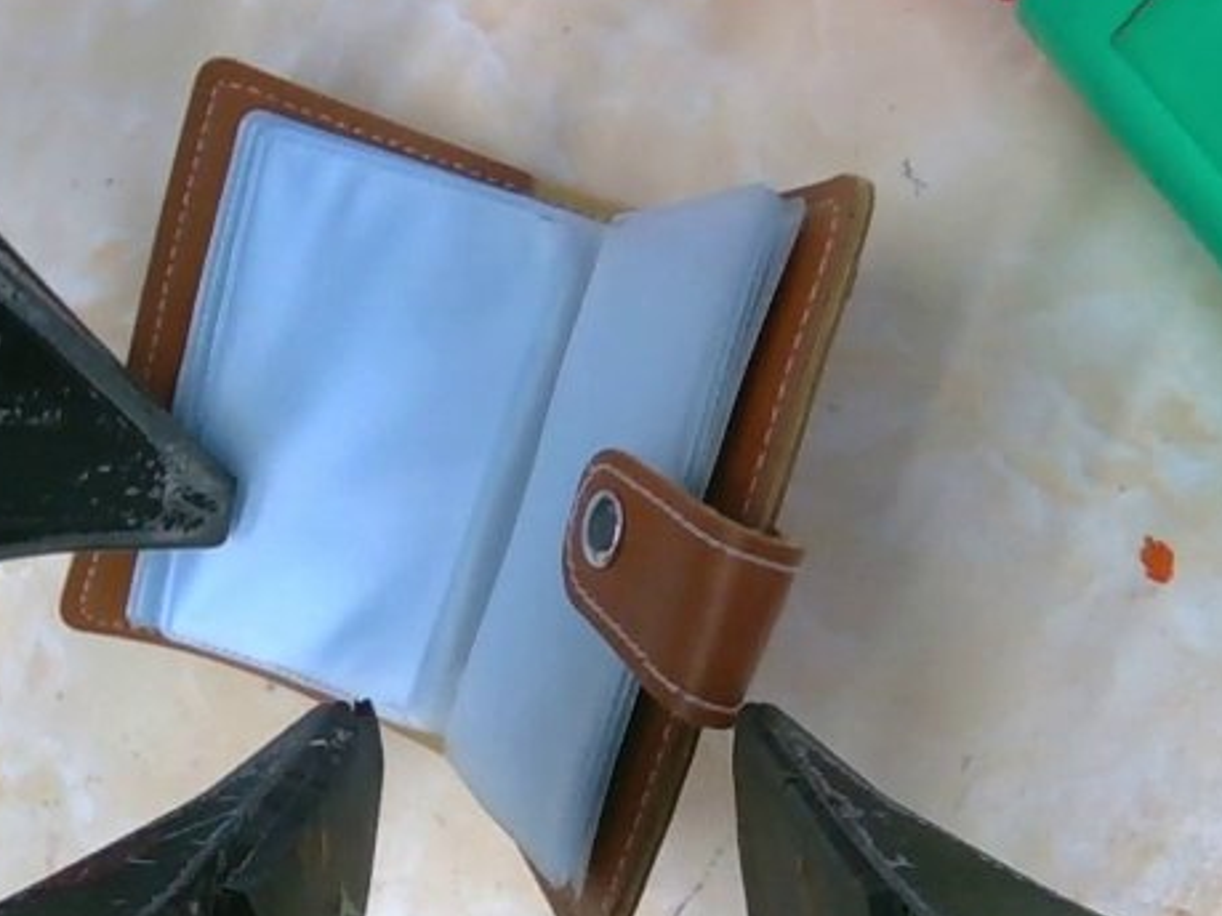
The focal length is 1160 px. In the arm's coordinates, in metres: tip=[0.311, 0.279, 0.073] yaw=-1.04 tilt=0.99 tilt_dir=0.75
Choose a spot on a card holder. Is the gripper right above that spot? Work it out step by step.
Card holder: at (666, 603)
Where the gripper would land: (560, 726)
Gap right in the image: about 0.019 m
Gap up in the image: about 0.016 m
Image right, in the arm's axes = (cos(yaw), sin(yaw)) = (cos(-1.04), sin(-1.04)) = (0.506, -0.862)
Image up, in the arm's axes = (-sin(yaw), cos(yaw)) = (0.862, 0.506)
Move = gap right * image right + gap up * image up = 0.019 * (0.506, -0.862) + 0.016 * (0.862, 0.506) = (0.023, -0.008) m
Goal = tip + move = (0.311, 0.279) + (0.023, -0.008) = (0.334, 0.271) m
Length of the move = sqrt(0.023^2 + (-0.008)^2) = 0.024 m
Lined up (within 0.02 m)? 0.024 >= 0.02, so no
